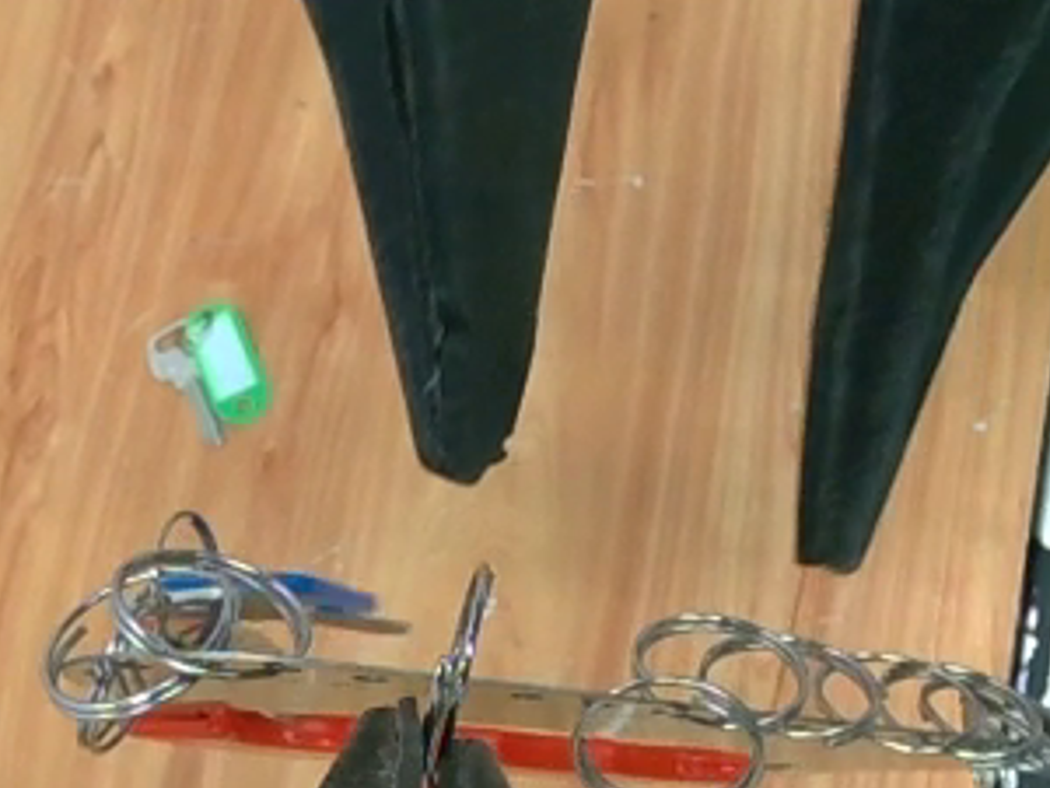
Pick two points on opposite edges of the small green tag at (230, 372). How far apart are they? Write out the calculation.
Real size ~ 4.6 cm
Edge pixels: (210, 310), (248, 423)
Size in the image = sqrt((248 - 210)**2 + (423 - 310)**2) = 119 px
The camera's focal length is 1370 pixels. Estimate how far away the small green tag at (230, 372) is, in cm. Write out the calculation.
Distance = focal length * real size / size in the image = 1370 * 4.6 / 119 = 53.0 cm
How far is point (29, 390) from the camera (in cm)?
53.4
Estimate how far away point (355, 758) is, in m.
0.126
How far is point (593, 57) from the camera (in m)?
0.503
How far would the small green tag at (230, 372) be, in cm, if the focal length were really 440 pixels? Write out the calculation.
Distance = focal length * real size / size in the image = 440 * 4.6 / 119 = 17.0 cm
